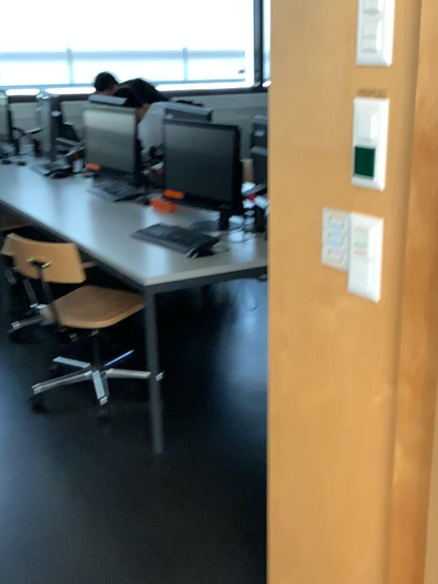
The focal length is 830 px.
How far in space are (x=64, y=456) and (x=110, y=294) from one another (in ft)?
2.48

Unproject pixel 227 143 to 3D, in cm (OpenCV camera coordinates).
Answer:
(4, -65, 366)

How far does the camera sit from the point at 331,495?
162cm

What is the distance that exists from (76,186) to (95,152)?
24 centimetres

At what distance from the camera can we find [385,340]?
1428 millimetres

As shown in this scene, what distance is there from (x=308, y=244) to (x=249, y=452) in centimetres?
188

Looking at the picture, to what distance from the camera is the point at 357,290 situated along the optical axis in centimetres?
146

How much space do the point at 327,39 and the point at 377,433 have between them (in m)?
0.70

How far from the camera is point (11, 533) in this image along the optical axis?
9.05 ft

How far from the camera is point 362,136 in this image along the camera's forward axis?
1.39 m

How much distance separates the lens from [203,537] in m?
2.73

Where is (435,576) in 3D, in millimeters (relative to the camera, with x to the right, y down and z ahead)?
(324, 426, 1213)

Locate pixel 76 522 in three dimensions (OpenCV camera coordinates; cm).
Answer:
(-49, 79, 282)

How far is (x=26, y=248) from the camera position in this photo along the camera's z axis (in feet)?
11.6

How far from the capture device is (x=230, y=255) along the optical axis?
336cm

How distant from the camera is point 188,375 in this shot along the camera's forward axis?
414cm
